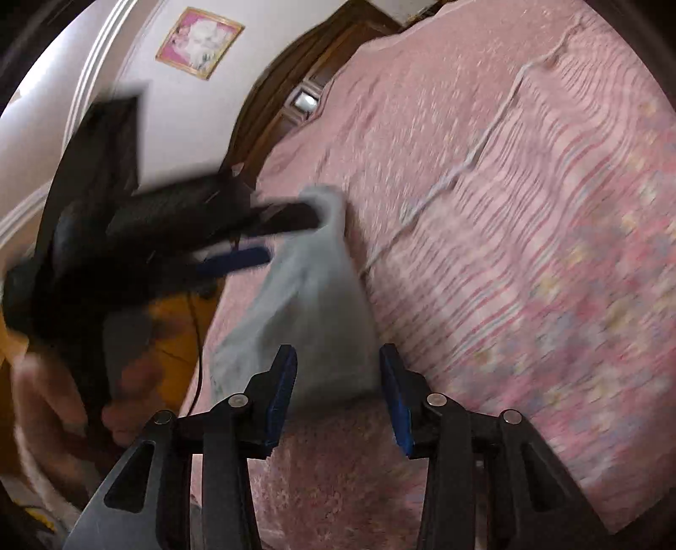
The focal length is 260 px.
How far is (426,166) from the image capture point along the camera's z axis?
0.613 ft

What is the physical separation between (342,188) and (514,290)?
0.259 m

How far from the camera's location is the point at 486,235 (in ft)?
0.391

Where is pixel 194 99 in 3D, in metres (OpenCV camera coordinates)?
(-1.204, -1.535, 1.517)

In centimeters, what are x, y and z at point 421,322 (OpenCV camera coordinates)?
(4.4, 2.0, 13.4)

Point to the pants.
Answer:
(313, 313)

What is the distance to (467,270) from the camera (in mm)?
124

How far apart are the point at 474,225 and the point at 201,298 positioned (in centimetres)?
251.9

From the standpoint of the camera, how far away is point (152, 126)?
5.247ft

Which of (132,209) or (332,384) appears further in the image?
(332,384)

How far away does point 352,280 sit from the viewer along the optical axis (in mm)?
186

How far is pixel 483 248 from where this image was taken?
11.9 cm

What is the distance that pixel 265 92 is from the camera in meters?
1.542

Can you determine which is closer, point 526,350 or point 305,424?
point 526,350

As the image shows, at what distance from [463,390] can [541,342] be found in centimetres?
3.9

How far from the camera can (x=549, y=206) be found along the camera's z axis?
0.293 feet

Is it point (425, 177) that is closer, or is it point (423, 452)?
point (423, 452)

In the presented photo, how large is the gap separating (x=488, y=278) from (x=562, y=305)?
42mm
